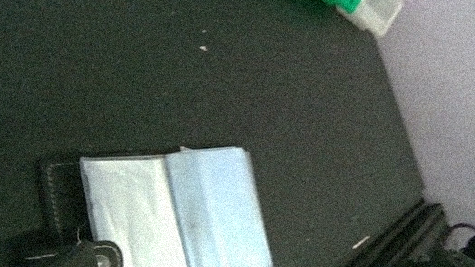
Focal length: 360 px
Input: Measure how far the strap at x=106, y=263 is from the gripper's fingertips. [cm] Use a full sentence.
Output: From the fingertips, the distance to the strap at x=106, y=263 comes to 9.8 cm.
